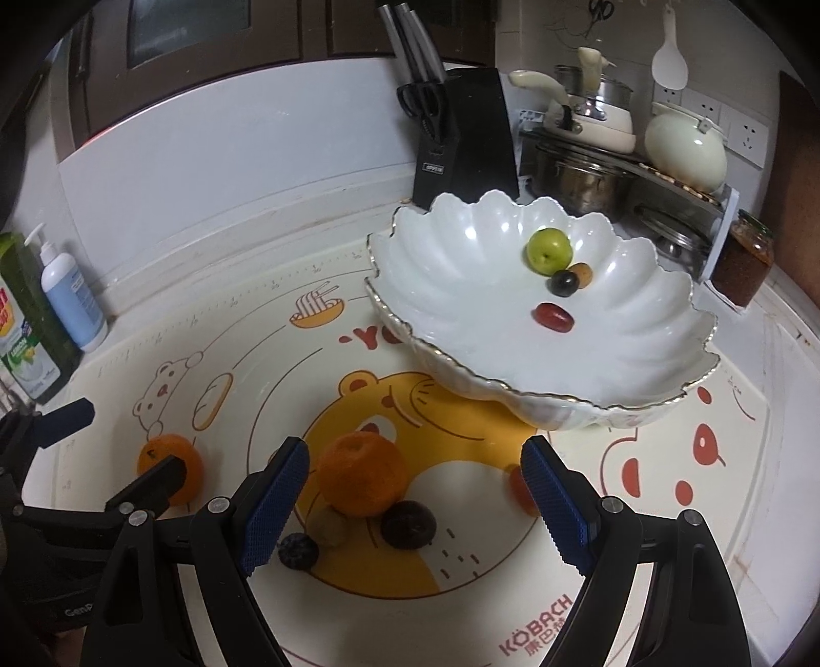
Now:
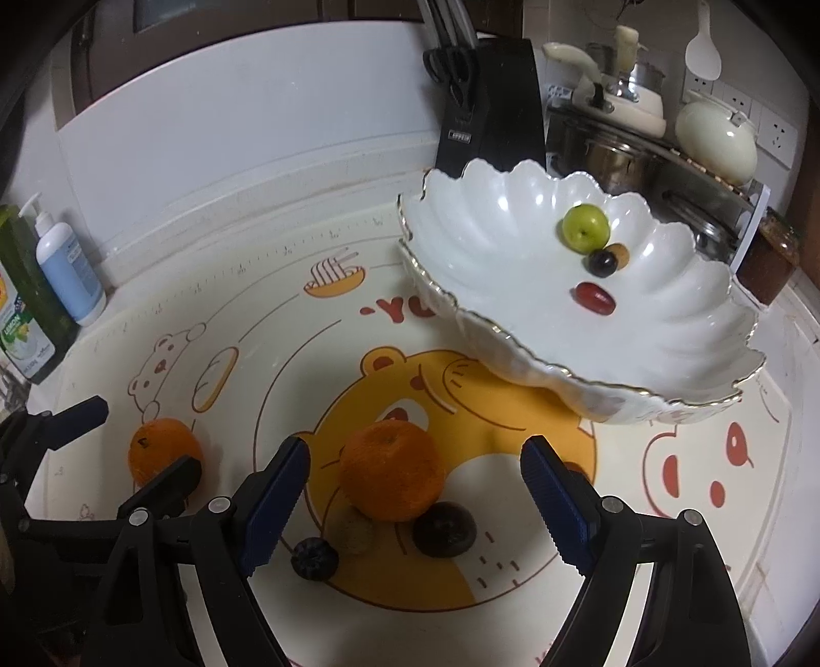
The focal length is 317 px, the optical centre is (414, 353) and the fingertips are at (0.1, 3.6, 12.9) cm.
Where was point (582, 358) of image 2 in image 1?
[537, 373]
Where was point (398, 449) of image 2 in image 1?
[364, 454]
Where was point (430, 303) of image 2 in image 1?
[394, 332]
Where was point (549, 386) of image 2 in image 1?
[496, 399]
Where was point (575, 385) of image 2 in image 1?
[512, 396]
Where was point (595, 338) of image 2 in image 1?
[552, 354]
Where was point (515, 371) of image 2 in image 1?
[460, 387]
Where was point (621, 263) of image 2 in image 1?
[584, 282]
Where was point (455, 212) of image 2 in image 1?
[424, 245]
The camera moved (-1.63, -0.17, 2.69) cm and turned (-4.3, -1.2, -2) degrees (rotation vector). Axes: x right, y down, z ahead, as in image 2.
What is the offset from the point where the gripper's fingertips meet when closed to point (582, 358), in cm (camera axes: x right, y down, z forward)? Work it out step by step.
Match in image 1: (537, 373)
Lens distortion: too large to triangulate
Depth: about 18.6 cm
Right of the camera: about 10.9 cm
Down from the camera: about 0.4 cm
From the fingertips = (right, down, depth) - fingertips = (10.9, 0.4, 18.6) - (0.1, 3.6, 12.9) = (10.8, -3.2, 5.7) cm
Between the fingers? no
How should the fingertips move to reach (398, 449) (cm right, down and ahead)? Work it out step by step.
Match in image 1: (364, 454)
Lens distortion: too large to triangulate
Depth: about 12.0 cm
Right of the camera: about -0.6 cm
Down from the camera: about 3.8 cm
From the fingertips = (right, down, depth) - fingertips = (-0.6, 3.8, 12.0) - (0.1, 3.6, 12.9) = (-0.7, 0.2, -0.9) cm
Between the fingers? yes
